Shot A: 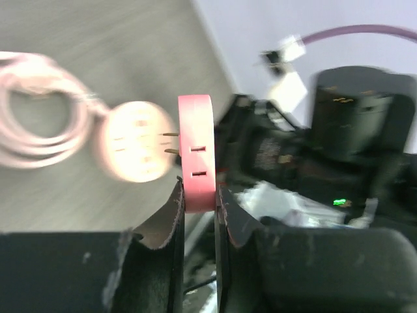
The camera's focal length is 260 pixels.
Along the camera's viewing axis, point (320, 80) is 18.1 cm out.
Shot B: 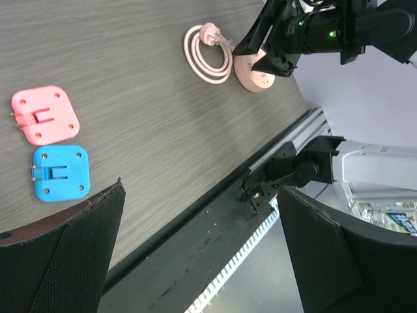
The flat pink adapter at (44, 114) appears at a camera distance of 29.4 cm.
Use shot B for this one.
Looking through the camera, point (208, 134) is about 46.3 cm away.
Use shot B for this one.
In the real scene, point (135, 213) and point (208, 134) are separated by 19.0 cm, point to point.
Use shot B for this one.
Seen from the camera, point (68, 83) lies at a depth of 32.9 cm.
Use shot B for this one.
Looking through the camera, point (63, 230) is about 8.3 cm away.
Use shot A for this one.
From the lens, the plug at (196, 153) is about 12.6 cm away.
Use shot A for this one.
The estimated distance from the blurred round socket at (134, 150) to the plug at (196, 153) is 20.3 cm.
